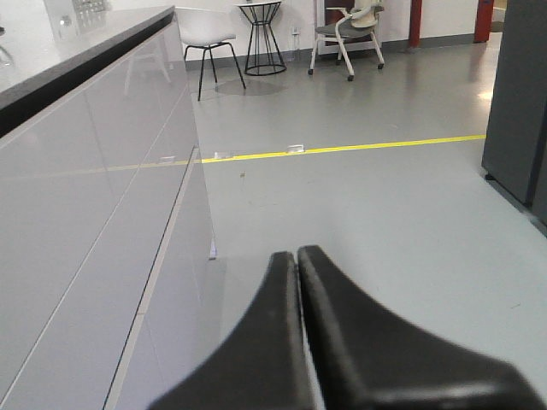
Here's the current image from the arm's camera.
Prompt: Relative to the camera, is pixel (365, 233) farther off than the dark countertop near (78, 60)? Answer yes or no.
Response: Yes

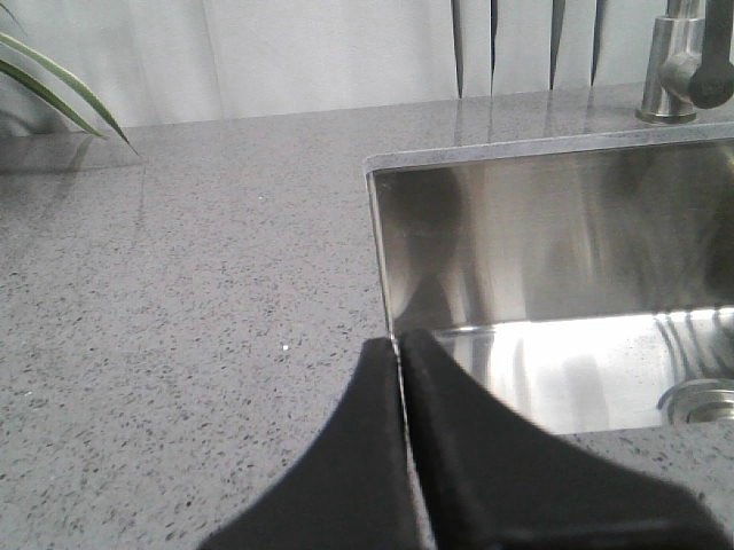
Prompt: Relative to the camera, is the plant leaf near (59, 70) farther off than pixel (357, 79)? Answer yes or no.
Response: No

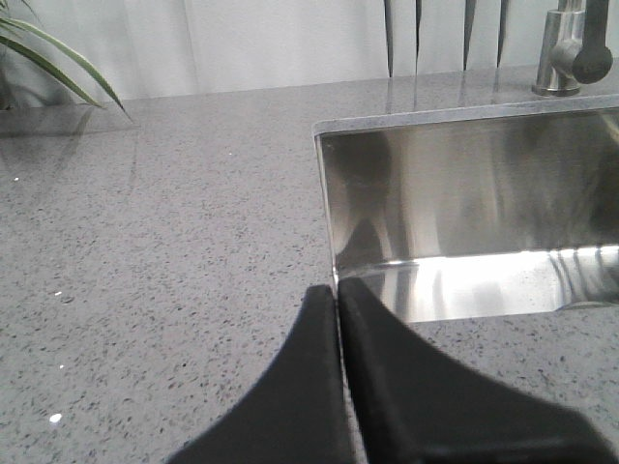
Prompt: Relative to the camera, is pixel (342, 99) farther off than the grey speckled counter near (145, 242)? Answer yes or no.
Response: Yes

